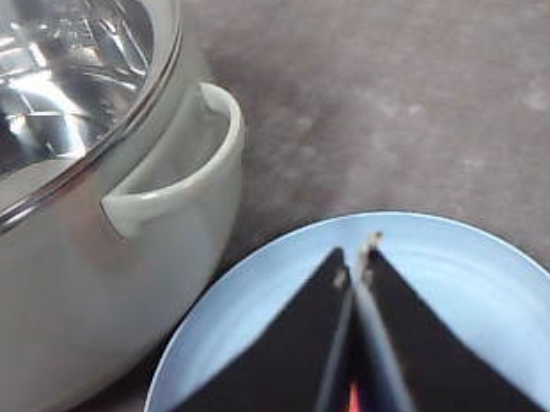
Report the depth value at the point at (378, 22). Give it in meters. 0.548 m.
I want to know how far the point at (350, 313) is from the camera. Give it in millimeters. 109 mm.
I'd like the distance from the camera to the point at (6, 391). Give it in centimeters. 35.3 cm.
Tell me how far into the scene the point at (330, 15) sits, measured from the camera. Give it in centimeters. 56.4 cm.
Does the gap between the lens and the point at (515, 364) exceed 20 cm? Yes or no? Yes.
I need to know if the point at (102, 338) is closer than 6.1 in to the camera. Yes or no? No.
